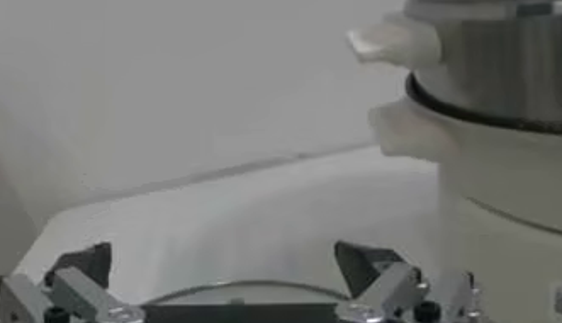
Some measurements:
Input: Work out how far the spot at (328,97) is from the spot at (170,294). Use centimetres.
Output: 33.0
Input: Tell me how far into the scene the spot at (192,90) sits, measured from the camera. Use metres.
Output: 0.687
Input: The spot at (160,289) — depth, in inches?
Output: 19.5
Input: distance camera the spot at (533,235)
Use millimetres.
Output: 314
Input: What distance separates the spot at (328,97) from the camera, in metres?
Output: 0.702
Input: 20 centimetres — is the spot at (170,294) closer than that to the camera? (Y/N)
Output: N
